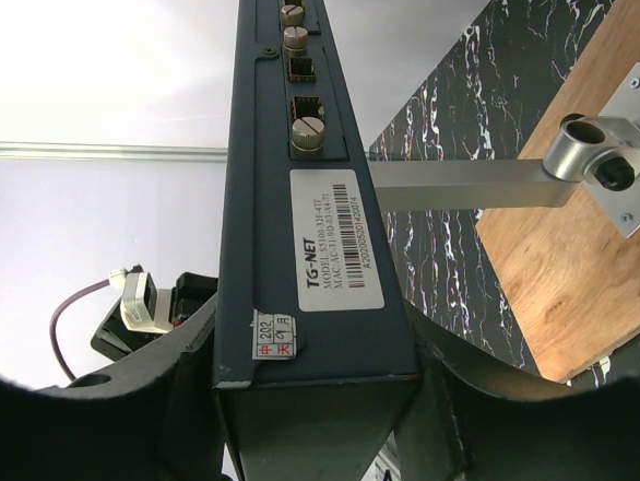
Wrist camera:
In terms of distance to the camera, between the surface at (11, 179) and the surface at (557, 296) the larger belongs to the surface at (11, 179).
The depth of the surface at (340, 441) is 11.0 centimeters.
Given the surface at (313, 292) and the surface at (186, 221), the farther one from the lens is the surface at (186, 221).
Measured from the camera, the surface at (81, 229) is 100.9 centimeters away.
